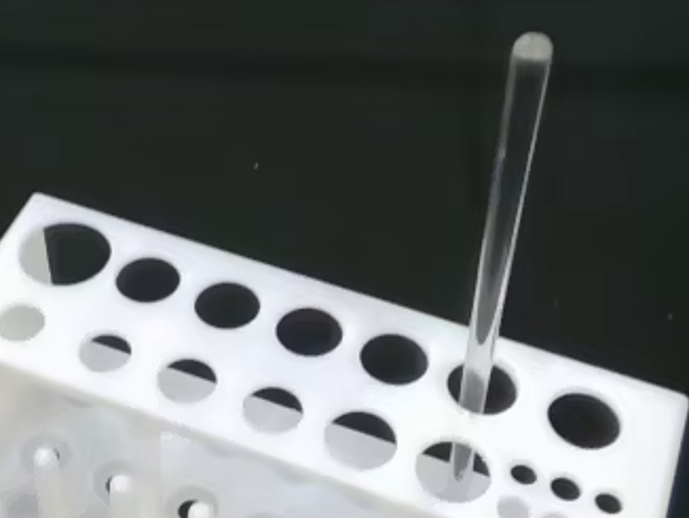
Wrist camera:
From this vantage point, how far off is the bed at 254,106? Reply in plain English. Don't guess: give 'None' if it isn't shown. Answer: None
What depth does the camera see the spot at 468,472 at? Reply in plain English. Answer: Around 413 mm.
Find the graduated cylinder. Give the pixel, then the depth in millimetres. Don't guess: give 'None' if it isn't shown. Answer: None
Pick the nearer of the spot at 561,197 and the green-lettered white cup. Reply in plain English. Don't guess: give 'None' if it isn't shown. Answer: None
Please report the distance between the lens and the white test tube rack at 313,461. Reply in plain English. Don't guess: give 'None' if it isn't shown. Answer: Approximately 379 mm.
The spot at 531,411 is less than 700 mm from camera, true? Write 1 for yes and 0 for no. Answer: 1
